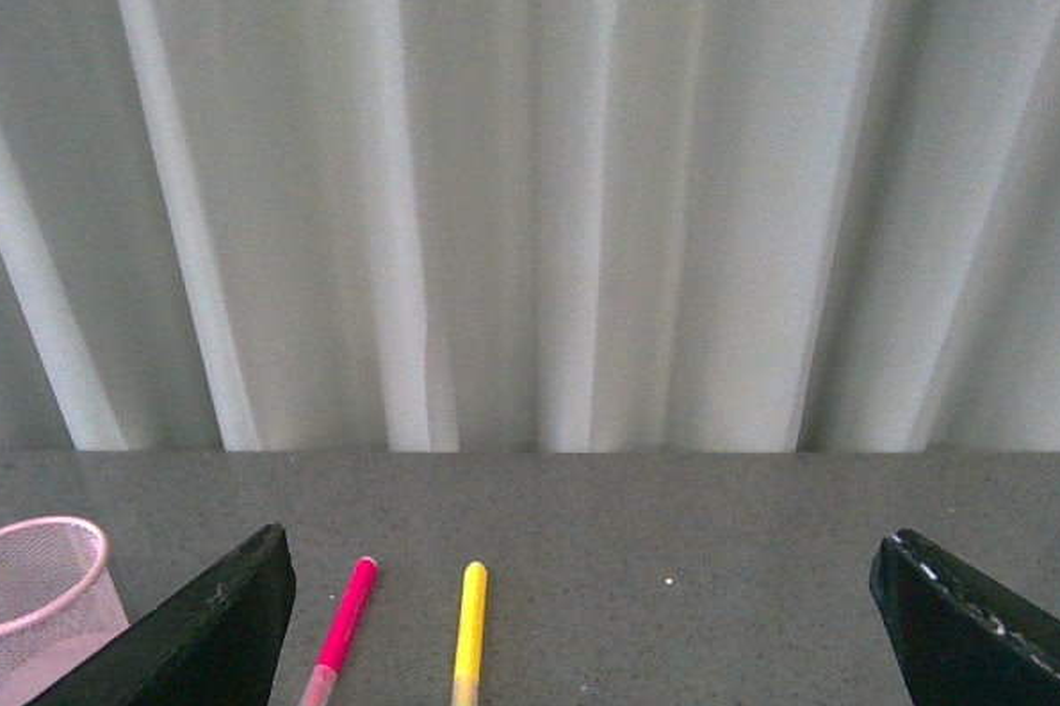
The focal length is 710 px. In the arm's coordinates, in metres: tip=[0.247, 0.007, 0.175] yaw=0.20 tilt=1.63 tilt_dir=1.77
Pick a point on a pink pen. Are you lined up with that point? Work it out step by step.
Pink pen: at (339, 639)
Spot straight below the gripper: below the image
Offset right in the image ≈ -0.127 m
Offset up in the image ≈ 0.250 m
Image right, in the arm's axes = (cos(yaw), sin(yaw)) = (cos(0.20), sin(0.20)) = (0.980, 0.199)
Image up, in the arm's axes = (-sin(yaw), cos(yaw)) = (-0.199, 0.980)
Move = offset right · image right + offset up · image up = -0.127 · (0.980, 0.199) + 0.250 · (-0.199, 0.980) = (-0.174, 0.220) m
Target = tip + move = (0.247, 0.007) + (-0.174, 0.220) = (0.073, 0.227) m
Length of the move = √((-0.174)² + 0.220²) = 0.280 m
Lined up (within 0.02 m)? 0.280 ≥ 0.02, so no
